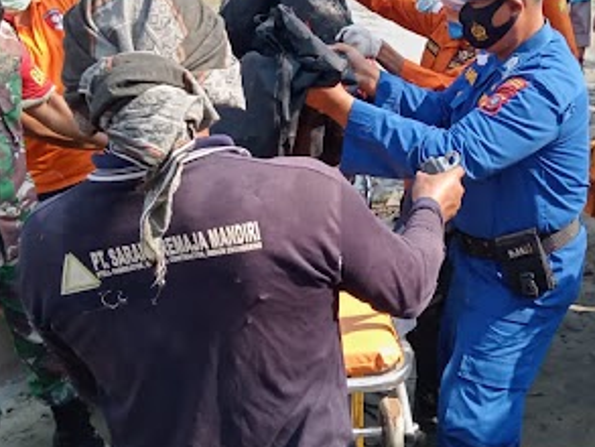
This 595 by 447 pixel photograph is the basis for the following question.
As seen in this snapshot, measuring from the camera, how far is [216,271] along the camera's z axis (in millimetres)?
1577

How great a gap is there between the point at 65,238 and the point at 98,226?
7 centimetres

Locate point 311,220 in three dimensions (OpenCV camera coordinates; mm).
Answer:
(26, -6, 1589)

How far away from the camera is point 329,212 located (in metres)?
1.61

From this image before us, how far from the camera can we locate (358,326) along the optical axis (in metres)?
2.32

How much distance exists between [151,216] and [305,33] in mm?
990

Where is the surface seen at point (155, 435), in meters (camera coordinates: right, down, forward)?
(-0.25, 0.38, 1.73)

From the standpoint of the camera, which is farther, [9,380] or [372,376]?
[9,380]

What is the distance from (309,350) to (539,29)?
4.64 ft

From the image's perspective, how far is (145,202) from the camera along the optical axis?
155 cm

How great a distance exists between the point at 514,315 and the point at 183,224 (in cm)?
146

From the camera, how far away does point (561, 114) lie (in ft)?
8.30

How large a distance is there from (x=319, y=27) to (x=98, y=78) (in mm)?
1255

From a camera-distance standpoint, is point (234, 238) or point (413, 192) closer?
point (234, 238)

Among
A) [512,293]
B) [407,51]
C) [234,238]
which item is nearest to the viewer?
[234,238]

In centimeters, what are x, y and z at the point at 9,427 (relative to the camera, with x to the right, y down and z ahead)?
(-118, 83, 400)

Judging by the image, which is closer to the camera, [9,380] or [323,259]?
[323,259]

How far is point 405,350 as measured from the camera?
233 cm

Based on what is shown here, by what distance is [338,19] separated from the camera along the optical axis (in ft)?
8.89

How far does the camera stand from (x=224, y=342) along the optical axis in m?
1.63

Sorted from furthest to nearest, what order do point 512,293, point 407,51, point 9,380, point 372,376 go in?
point 407,51 > point 9,380 > point 512,293 > point 372,376

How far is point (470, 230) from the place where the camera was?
9.08 ft

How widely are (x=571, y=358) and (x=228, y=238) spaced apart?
303 centimetres
